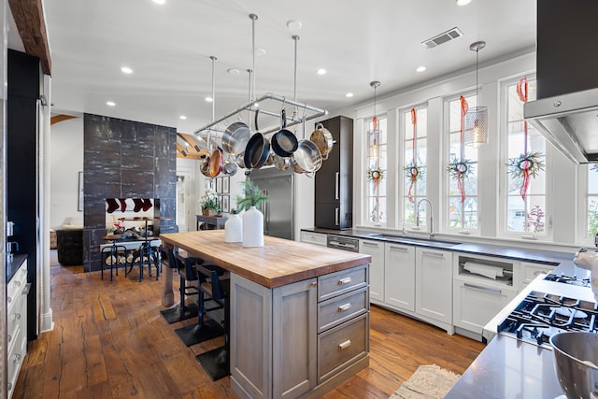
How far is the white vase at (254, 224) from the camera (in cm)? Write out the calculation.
Opposite edges: (253, 206), (253, 247)
Real size ≈ 37.7 cm
Size in the image = 247 - 206 = 41 px
Focal length ≈ 290 px
Depth = focal length · real size / size in the image = 290 · 37.7 / 41 = 266.7 cm
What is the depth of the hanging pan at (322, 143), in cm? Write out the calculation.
Opposite edges: (318, 123), (324, 159)
Real size ≈ 37.5 cm
Size in the image = √((324 - 318)² + (159 - 123)²) = 36 px
Depth = focal length · real size / size in the image = 290 · 37.5 / 36 = 302.1 cm
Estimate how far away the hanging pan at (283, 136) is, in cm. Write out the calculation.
Opposite edges: (281, 111), (297, 149)
Real size ≈ 33.4 cm
Size in the image = √((297 - 281)² + (149 - 111)²) = 41 px
Depth = focal length · real size / size in the image = 290 · 33.4 / 41 = 236.2 cm
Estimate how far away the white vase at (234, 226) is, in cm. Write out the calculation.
Opposite edges: (233, 213), (233, 243)
Real size ≈ 29.2 cm
Size in the image = 243 - 213 = 30 px
Depth = focal length · real size / size in the image = 290 · 29.2 / 30 = 282.3 cm
